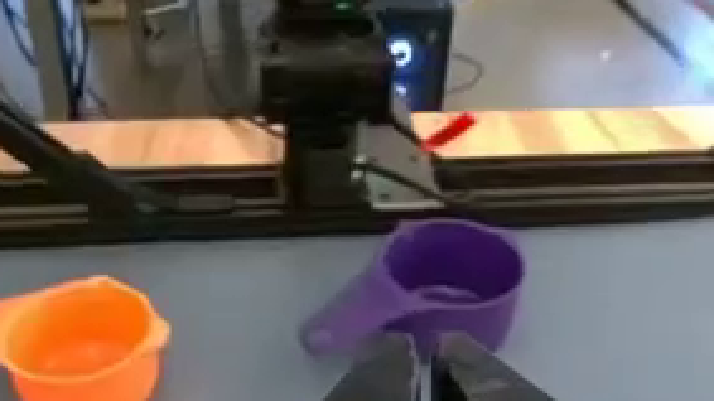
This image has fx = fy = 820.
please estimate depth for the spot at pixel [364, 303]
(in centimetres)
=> Around 44.7 centimeters.
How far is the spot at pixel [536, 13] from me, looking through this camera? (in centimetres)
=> The camera is 318.7 centimeters from the spot at pixel [536, 13].
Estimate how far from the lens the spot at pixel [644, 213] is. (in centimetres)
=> It's roughly 60.4 centimeters from the lens.
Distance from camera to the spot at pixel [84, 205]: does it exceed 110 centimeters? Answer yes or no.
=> No.
